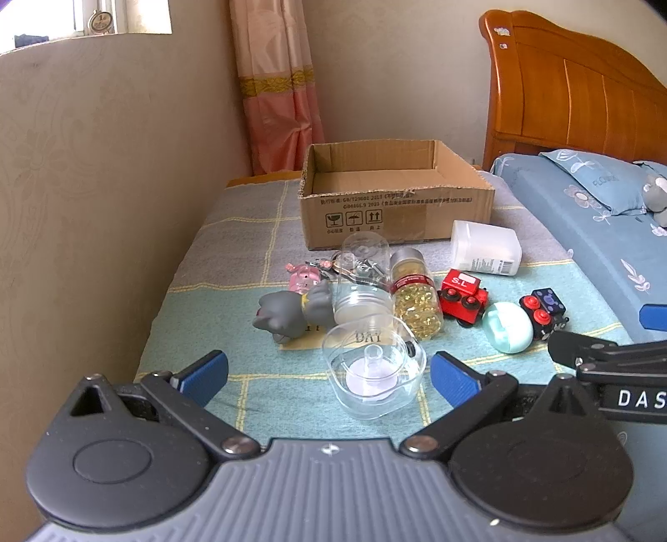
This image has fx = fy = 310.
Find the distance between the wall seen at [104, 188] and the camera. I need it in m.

0.318

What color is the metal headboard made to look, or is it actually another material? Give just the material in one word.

Wood

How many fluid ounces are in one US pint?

16 fluid ounces

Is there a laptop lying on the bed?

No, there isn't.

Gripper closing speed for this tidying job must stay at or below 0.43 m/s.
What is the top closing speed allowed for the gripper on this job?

The gripper may close at no more than 0.43 m/s.

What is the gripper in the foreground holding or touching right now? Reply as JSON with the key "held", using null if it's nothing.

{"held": null}

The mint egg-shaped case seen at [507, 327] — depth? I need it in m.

0.257

